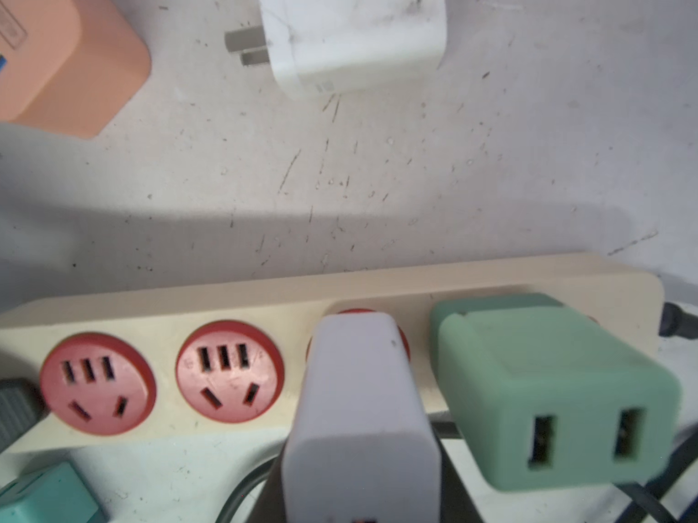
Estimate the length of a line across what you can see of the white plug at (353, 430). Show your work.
Physical span ≈ 2.9 cm
Opposite edges: (291, 430), (431, 430)
Span in the image = 431 - 291 = 140 px
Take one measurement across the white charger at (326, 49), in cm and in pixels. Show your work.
Physical span ≈ 7.2 cm
Opposite edges: (228, 49), (444, 49)
Span in the image = 444 - 228 = 216 px
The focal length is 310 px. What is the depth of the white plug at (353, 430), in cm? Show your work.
Distance = focal length * physical span / span in the image = 310 * 2.9 / 140 = 6.4 cm
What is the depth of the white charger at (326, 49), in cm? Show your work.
Distance = focal length * physical span / span in the image = 310 * 7.2 / 216 = 10.3 cm
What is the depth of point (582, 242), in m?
0.136
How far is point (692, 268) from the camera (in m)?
0.136
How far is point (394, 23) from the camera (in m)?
0.094
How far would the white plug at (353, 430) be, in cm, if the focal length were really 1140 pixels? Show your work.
Distance = focal length * physical span / span in the image = 1140 * 2.9 / 140 = 23.6 cm
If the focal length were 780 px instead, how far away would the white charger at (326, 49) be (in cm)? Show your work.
Distance = focal length * physical span / span in the image = 780 * 7.2 / 216 = 26.0 cm
